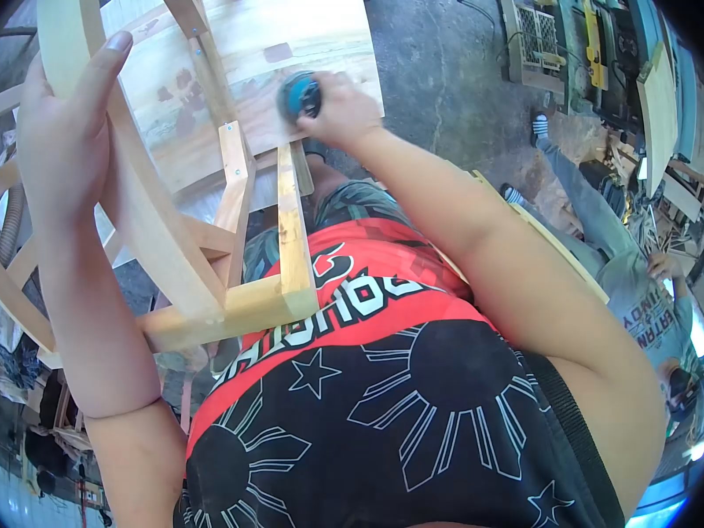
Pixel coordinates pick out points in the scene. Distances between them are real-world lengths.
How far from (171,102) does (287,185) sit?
311mm

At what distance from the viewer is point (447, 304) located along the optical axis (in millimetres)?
185

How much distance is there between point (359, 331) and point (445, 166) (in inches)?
8.64

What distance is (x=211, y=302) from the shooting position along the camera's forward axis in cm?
19.8

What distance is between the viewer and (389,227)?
46.6 centimetres

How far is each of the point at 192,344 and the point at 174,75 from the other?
0.463 meters

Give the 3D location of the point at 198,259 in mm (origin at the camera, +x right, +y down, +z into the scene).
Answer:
(-119, -4, 187)

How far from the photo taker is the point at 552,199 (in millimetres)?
1512

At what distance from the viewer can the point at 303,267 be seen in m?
0.233

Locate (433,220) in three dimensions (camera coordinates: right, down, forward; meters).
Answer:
(0.099, -0.053, 0.317)

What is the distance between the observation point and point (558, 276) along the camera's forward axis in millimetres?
185

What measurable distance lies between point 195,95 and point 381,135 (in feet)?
1.159

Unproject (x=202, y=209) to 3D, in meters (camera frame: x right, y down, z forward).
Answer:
(-0.365, -0.137, 0.586)

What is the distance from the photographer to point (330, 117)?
14.10 inches

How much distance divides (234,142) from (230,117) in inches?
2.52

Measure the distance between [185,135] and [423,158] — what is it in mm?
433

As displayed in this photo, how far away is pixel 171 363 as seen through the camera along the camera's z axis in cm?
115.0

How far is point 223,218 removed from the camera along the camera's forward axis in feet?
1.052
